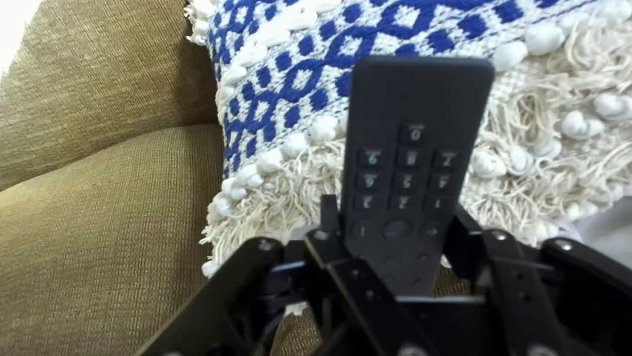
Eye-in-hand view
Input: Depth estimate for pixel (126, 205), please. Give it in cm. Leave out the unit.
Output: 45.3
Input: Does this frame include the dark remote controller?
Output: yes
